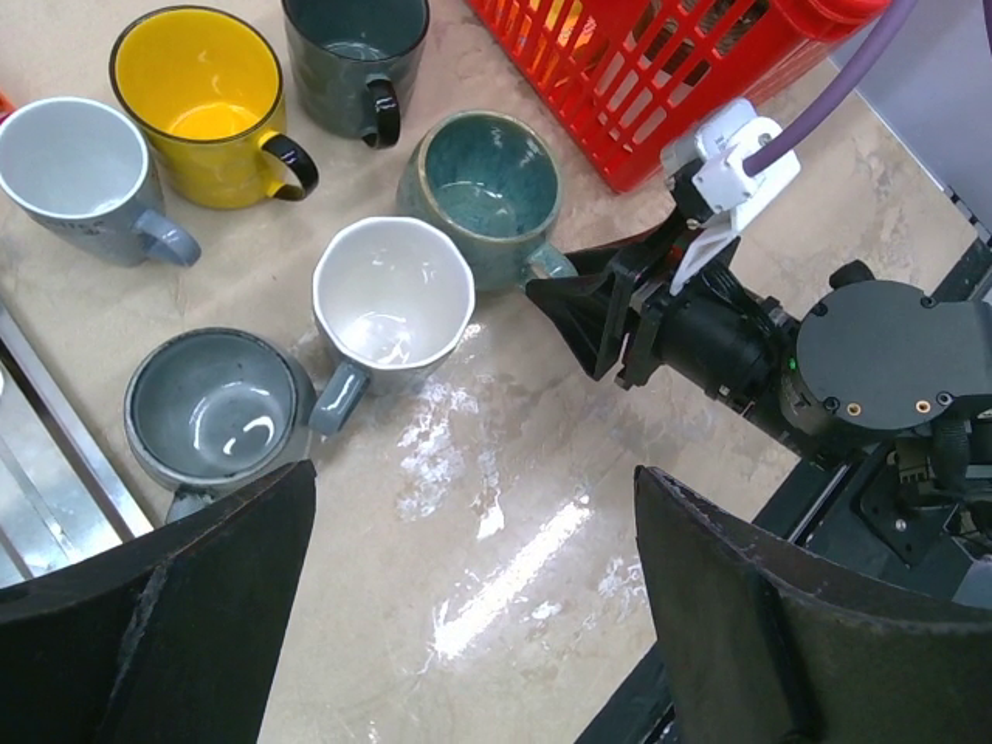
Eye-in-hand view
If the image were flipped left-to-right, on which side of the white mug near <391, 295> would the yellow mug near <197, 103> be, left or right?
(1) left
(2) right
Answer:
2
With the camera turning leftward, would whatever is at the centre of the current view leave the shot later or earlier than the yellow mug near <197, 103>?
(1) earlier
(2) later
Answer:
1
